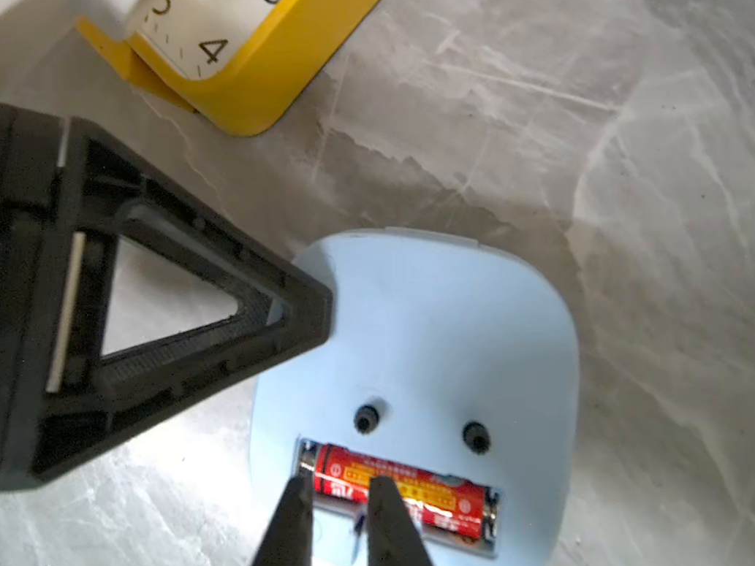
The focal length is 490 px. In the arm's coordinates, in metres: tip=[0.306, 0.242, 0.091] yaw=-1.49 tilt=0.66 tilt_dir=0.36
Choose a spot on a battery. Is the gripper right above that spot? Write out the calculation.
Battery: at (452, 506)
Spot straight below the gripper: (370, 446)
Gap right in the picture: about 0.022 m
Gap up in the picture: about -0.013 m
Picture right, in the arm's axes = (cos(yaw), sin(yaw)) = (cos(-1.49), sin(-1.49)) = (0.081, -0.997)
Picture up, in the arm's axes = (-sin(yaw), cos(yaw)) = (0.997, 0.081)
Move = gap right * picture right + gap up * picture up = 0.022 * (0.081, -0.997) + (-0.013) * (0.997, 0.081) = (-0.011, -0.023) m
New position = tip + move = (0.306, 0.242) + (-0.011, -0.023) = (0.295, 0.219) m
Length of the move = sqrt((-0.011)^2 + (-0.023)^2) = 0.025 m
Lined up (within 0.02 m)? 0.025 >= 0.02, so no
